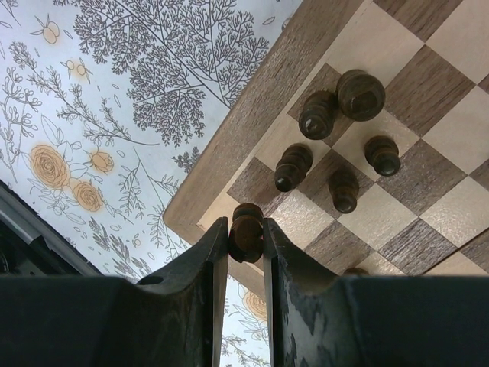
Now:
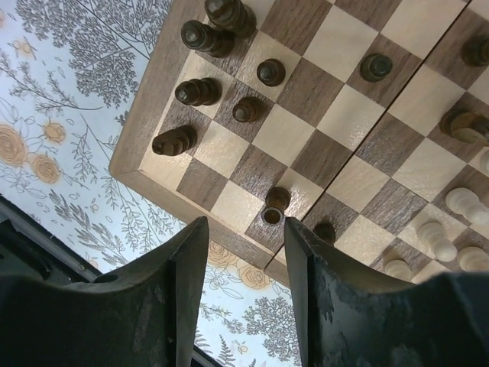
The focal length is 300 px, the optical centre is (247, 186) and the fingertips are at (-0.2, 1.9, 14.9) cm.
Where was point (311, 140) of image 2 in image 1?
[410, 228]
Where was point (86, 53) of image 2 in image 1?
[149, 84]
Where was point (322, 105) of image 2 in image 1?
[433, 194]
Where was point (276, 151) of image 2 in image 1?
[365, 232]
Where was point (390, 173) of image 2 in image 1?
out of view
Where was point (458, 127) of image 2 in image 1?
out of view
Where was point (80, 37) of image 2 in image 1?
[144, 66]
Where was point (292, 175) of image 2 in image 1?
[377, 259]
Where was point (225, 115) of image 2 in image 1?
[312, 185]
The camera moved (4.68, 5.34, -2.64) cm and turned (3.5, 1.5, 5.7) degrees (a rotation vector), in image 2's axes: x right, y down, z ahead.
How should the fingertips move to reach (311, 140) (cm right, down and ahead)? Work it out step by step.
Match in image 1: (410, 228)
Lens distortion: small
Corrected for the turn = (410, 228) rotated by (-3.5, -1.5, -5.7) degrees = (406, 230)
Disparity in x = 406 - 311 = 95 px
Pixels from centre = 406 - 247 = 159 px
Depth = (focal length · move right - pixels from centre · move ahead) / disparity = (300 · 4.68 - 159 · (-2.64)) / 95 = (1404 - (-419.76)) / 95 = 1823.76 / 95 = 19.2 cm
Right of the camera = (x - centre x) · depth / focal length = (311 - 247) · 19.2 / 300 = 4.1 cm
Down from the camera = (y - centre y) · depth / focal length = (140 - 186) · 19.2 / 300 = -2.9 cm
Offset = (right, down, depth) - fingertips = (4.1, -2.9, 19.2) - (-0.2, 1.9, 14.9) = (4.3, -4.8, 4.3) cm
Is that point where the fingertips would close? no
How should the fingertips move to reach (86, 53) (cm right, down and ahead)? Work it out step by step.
Match in image 1: (149, 84)
Lens distortion: small
Corrected for the turn = (149, 84) rotated by (-3.5, -1.5, -5.7) degrees = (133, 114)
Disparity in y = 114 - 53 = 61 px
Pixels from centre = 114 - 186 = -72 px
Depth = (focal length · move down - pixels from centre · move ahead) / disparity = (300 · 5.34 - (-72) · (-2.64)) / 61 = (1602 - 190.08) / 61 = 1411.92 / 61 = 23.1 cm
Right of the camera ≈ -12.6 cm
Down from the camera ≈ -10.4 cm
Offset = (right, down, depth) - fingertips = (-12.6, -10.4, 23.1) - (-0.2, 1.9, 14.9) = (-12.4, -12.3, 8.2) cm
Is that point where the fingertips would close? no
